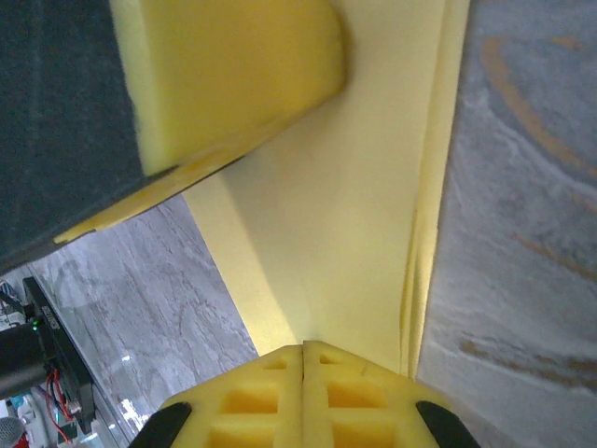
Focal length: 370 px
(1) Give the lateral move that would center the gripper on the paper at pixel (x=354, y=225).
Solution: right: 1.0 centimetres
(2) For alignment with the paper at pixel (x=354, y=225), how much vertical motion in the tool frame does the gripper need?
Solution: up: 4.0 centimetres
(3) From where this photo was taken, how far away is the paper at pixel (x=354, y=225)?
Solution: 7.5 centimetres
